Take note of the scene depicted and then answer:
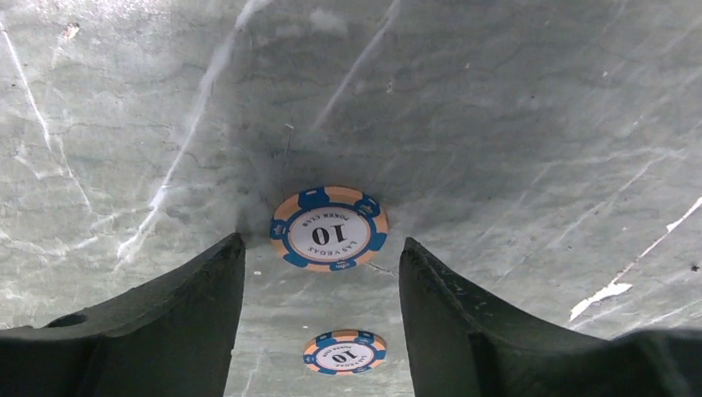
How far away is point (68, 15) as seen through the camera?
0.094 metres

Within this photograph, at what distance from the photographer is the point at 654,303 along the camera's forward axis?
204mm

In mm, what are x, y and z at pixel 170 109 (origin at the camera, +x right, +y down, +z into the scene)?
(-48, -23, 113)

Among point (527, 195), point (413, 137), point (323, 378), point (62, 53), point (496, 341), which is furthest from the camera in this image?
point (323, 378)

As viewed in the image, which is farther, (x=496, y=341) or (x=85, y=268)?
(x=85, y=268)

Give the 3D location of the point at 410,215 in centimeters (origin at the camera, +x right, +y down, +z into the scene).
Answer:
(2.0, 0.6, 14.8)

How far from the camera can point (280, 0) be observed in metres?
0.096

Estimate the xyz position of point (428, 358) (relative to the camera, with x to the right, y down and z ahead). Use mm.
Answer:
(18, 37, 100)

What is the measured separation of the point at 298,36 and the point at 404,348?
0.165 m

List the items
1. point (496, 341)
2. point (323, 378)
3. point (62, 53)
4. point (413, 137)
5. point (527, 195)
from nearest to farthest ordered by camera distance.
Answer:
point (496, 341) → point (62, 53) → point (413, 137) → point (527, 195) → point (323, 378)

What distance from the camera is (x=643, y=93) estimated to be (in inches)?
4.80

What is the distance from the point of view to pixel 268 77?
0.357 feet

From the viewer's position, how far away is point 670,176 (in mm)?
146

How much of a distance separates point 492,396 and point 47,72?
11.8 cm

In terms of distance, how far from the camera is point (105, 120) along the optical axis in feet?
0.371

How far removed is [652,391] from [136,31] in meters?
0.111

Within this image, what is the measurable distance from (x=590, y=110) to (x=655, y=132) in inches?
1.01

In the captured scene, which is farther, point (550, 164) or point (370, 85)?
point (550, 164)

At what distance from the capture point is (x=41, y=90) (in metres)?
0.106

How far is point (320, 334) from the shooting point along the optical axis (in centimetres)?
20.0

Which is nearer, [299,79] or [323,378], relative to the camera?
[299,79]

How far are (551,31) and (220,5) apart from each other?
8.0cm

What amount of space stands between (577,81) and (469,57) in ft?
0.105
